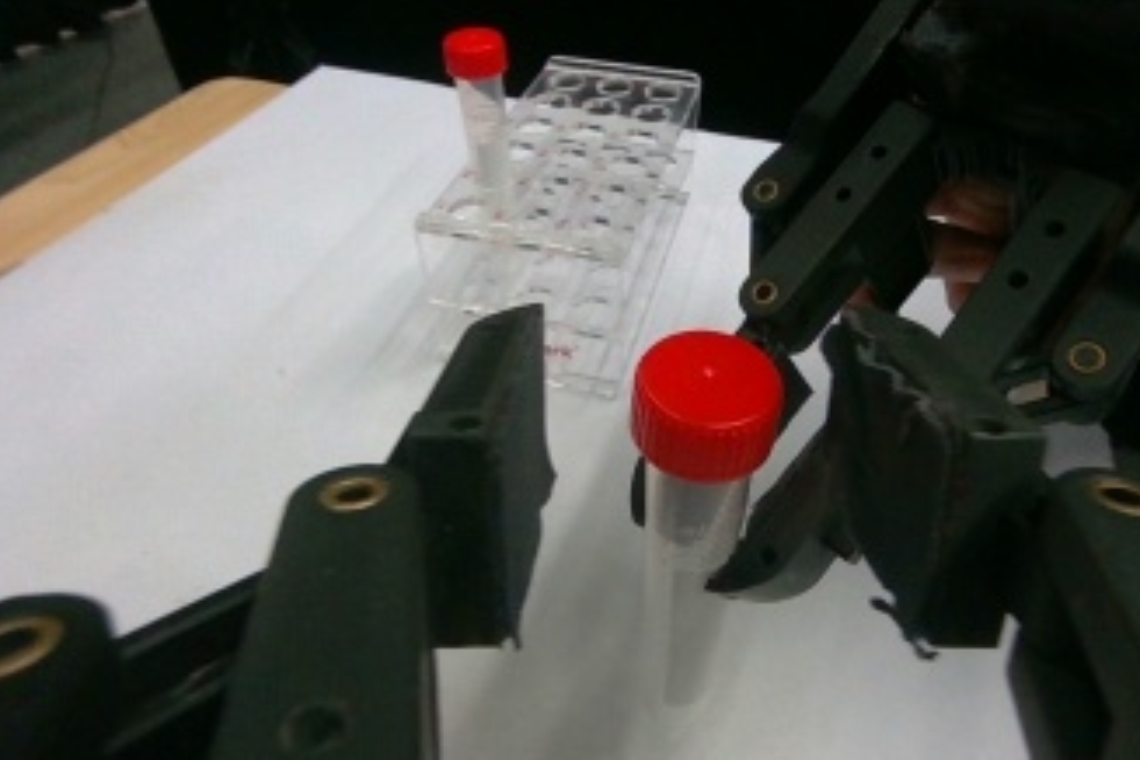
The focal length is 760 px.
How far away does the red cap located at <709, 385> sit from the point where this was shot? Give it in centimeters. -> 10.8
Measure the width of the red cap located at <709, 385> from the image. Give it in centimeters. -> 2.1
